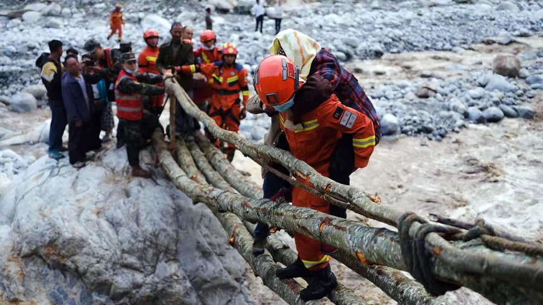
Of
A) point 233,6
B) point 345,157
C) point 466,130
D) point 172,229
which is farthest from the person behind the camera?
point 233,6

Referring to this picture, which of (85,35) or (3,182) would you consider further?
(85,35)

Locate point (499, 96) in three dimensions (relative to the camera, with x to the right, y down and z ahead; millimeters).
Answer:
(4562, -1130, 9836)

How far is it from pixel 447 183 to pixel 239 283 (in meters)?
3.54

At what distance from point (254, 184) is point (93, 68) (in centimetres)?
237

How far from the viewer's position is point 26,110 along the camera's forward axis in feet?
33.4

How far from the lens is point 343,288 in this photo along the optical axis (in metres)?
3.34

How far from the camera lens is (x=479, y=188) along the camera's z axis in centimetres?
685

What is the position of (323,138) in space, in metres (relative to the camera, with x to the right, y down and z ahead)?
(0.33, -0.09, 3.14)

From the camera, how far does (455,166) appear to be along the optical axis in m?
7.62

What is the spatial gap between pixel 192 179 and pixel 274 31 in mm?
11520

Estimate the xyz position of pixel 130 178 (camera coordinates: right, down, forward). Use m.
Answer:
(-1.52, 0.28, 5.27)

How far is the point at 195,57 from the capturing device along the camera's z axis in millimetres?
6484

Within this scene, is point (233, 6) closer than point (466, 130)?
No

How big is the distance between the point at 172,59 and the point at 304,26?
11.3m

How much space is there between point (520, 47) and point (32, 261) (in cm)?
1452

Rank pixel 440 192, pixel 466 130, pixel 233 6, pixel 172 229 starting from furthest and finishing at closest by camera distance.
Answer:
pixel 233 6 > pixel 466 130 > pixel 440 192 > pixel 172 229

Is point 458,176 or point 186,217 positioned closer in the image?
point 186,217

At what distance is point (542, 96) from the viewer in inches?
399

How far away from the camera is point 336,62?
3.16 meters

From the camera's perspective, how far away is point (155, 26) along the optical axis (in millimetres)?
15938

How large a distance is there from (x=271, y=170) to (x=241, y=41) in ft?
37.0

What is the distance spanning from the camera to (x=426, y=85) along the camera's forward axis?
10.4 metres
